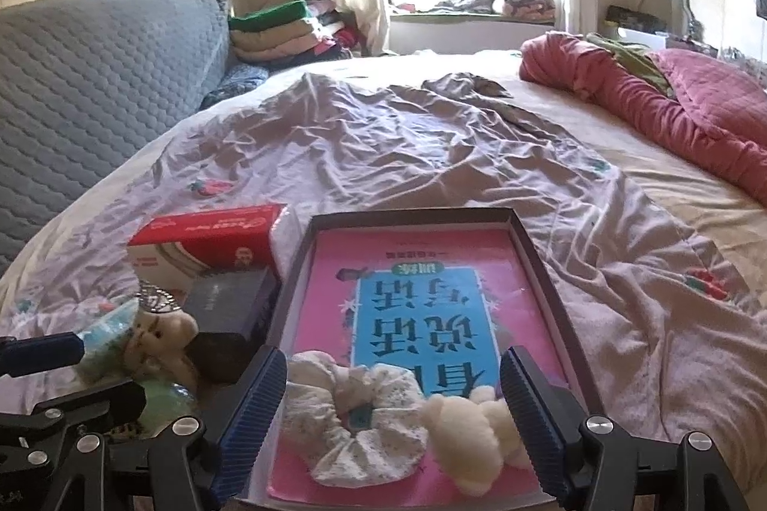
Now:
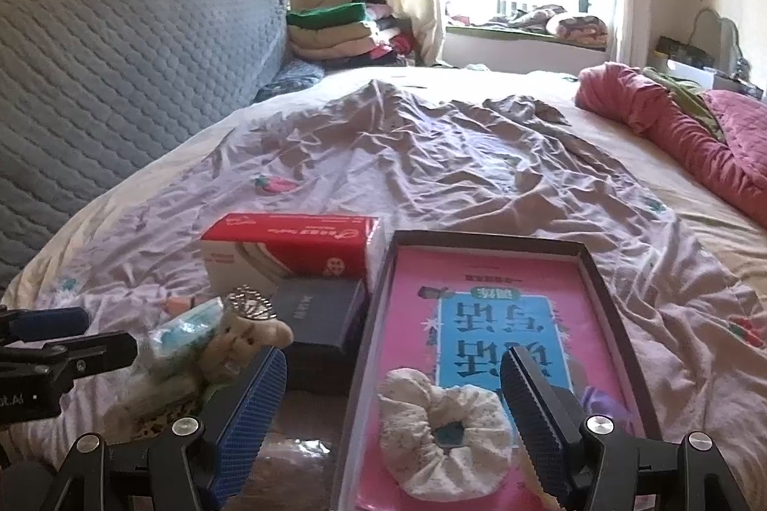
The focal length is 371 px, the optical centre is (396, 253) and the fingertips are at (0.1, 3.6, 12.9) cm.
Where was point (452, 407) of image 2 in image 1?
[358, 388]
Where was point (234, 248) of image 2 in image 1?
[155, 250]
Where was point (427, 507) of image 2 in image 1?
[339, 494]
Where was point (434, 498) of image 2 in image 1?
[340, 483]
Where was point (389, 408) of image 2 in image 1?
[291, 392]
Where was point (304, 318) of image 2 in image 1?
[213, 309]
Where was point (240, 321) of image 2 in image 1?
[147, 316]
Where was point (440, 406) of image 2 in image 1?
[345, 387]
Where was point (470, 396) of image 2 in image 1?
[377, 374]
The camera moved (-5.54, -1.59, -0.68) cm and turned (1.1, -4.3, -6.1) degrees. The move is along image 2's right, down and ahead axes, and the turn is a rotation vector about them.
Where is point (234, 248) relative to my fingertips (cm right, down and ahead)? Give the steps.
Match in image 1: (155, 250)
Lens distortion: too large to triangulate
Depth: about 32.8 cm
Right of the camera: about -15.4 cm
Down from the camera: about -0.5 cm
Offset = (right, down, depth) - fingertips = (-15.4, -0.5, 32.8) - (0.1, 3.6, 12.9) = (-15.5, -4.1, 19.9) cm
Would closing now pinch that exact spot? no
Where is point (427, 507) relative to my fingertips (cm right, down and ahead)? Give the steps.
Match in image 1: (339, 494)
Lens distortion: too large to triangulate
Depth: about 19.5 cm
Right of the camera: about 2.0 cm
Down from the camera: about 16.1 cm
Offset = (right, down, depth) - fingertips = (2.0, 16.1, 19.5) - (0.1, 3.6, 12.9) = (1.9, 12.5, 6.6) cm
Would closing now pinch that exact spot? no
